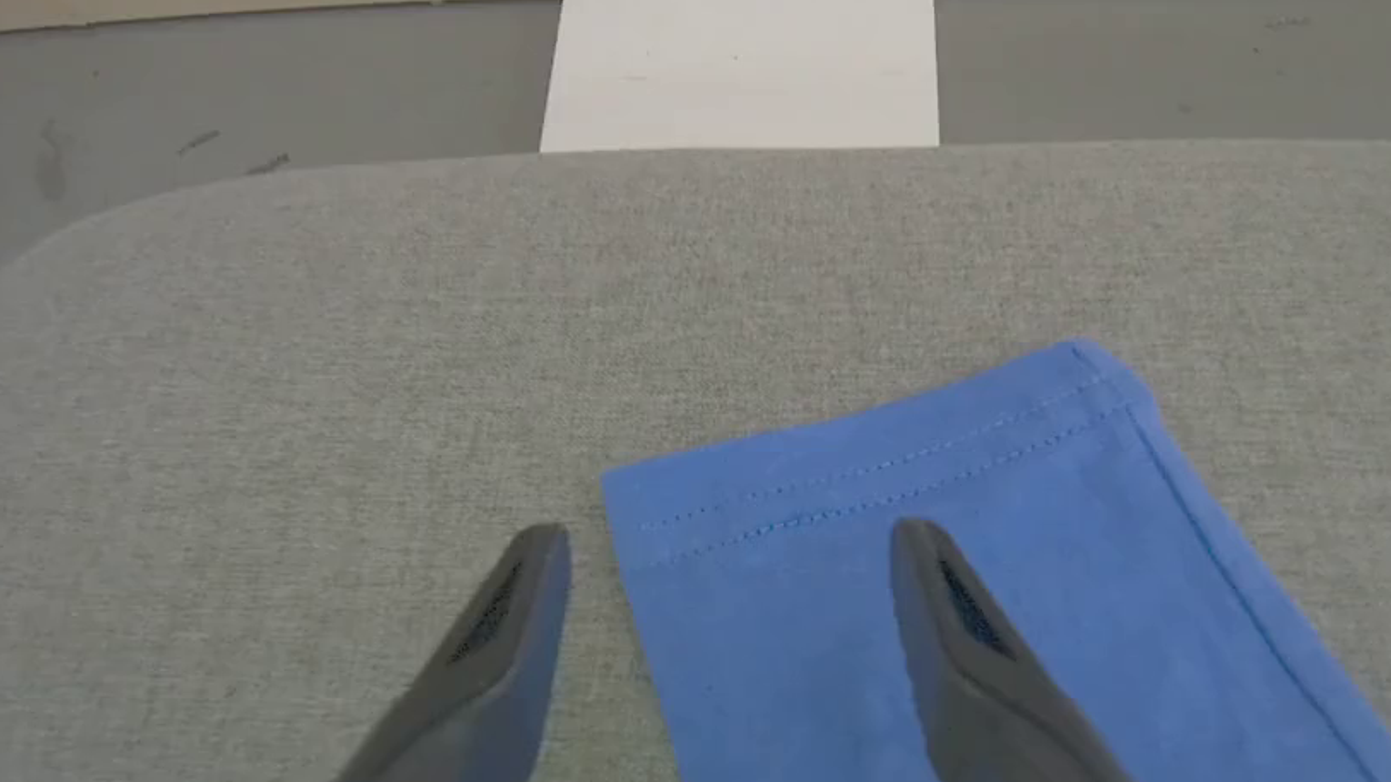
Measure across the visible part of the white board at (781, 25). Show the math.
True size ~ 21.8 cm
Edges: (560, 28), (933, 23)
Apparent size = sqrt((933 - 560)**2 + (28 - 23)**2) = 373 px
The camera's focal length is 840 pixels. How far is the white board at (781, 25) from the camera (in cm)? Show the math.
Depth = focal length * true size / apparent size = 840 * 21.8 / 373 = 49.1 cm
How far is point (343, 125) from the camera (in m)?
0.692
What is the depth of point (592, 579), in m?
0.159
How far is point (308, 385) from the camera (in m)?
0.188
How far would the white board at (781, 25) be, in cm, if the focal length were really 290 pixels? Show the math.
Depth = focal length * true size / apparent size = 290 * 21.8 / 373 = 16.9 cm
